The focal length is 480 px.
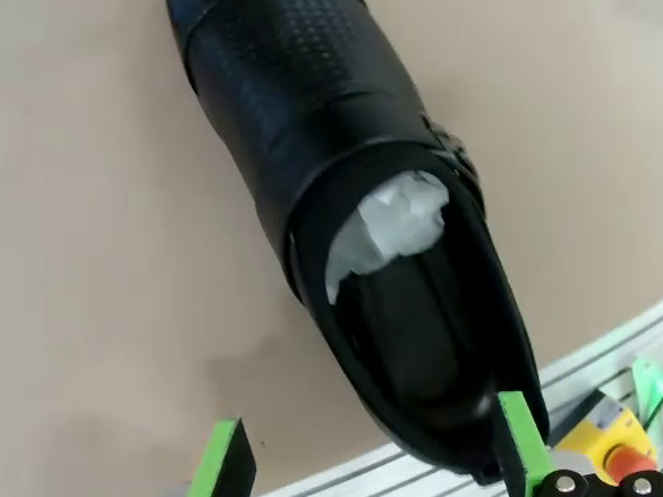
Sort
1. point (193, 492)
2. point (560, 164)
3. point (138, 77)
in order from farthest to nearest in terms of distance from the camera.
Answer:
point (560, 164) > point (138, 77) > point (193, 492)

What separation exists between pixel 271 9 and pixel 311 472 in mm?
222

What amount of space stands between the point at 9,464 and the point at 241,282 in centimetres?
19.0

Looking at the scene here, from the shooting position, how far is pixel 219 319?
0.227 meters

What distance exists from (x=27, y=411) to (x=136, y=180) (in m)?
0.145

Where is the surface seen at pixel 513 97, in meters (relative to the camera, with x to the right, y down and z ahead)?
(0.093, -0.080, 0.229)

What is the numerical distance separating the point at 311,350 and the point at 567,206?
15.6cm

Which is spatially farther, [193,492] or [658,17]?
[658,17]

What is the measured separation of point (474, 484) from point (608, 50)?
1.230 ft

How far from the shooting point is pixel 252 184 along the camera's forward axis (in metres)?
0.163

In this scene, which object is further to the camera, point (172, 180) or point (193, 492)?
point (172, 180)

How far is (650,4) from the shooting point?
0.758 feet

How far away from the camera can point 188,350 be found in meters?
0.226

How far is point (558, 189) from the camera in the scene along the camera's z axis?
236mm

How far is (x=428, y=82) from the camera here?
0.225m

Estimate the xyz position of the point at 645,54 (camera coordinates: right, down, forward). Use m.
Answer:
(0.189, -0.124, 0.233)

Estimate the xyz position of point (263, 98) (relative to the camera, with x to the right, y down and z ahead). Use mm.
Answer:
(-23, -51, 155)

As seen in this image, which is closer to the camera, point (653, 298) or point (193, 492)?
point (193, 492)

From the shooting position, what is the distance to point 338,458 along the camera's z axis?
0.781 feet

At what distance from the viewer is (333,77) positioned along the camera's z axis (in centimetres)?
15.0

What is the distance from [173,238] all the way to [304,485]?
26.5 cm

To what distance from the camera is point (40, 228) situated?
21.4 cm

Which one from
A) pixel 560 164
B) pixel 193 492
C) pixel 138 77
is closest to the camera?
pixel 193 492
